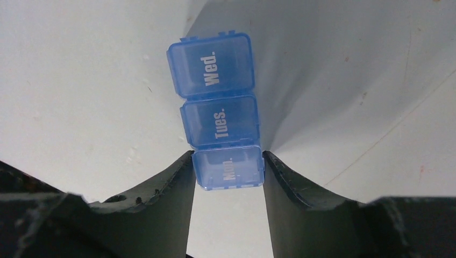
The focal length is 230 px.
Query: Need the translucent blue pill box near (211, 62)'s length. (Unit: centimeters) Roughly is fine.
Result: 8 cm.
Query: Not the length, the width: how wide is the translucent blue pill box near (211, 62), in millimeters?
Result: I'd estimate 39 mm.
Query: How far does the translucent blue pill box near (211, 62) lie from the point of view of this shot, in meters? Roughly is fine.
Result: Somewhere near 0.11 m.
